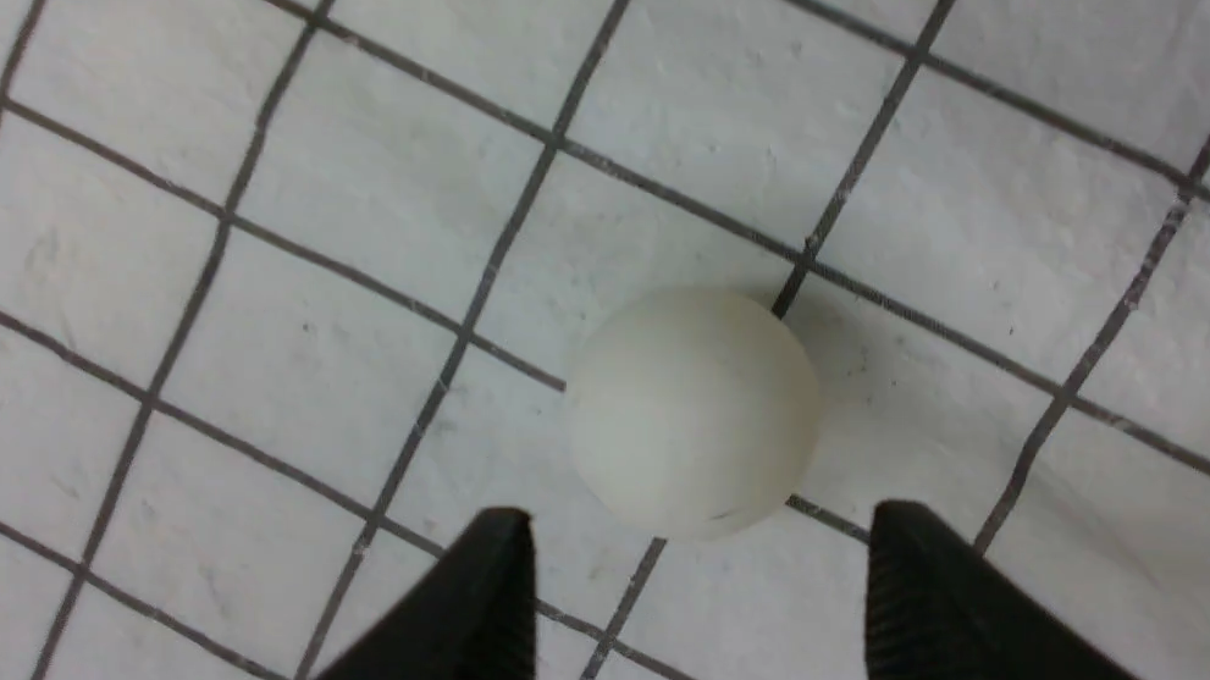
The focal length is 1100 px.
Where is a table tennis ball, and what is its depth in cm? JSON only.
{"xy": [691, 392], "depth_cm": 17.0}
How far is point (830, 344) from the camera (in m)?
0.198
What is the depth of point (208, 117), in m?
0.210
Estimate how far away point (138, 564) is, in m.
0.219
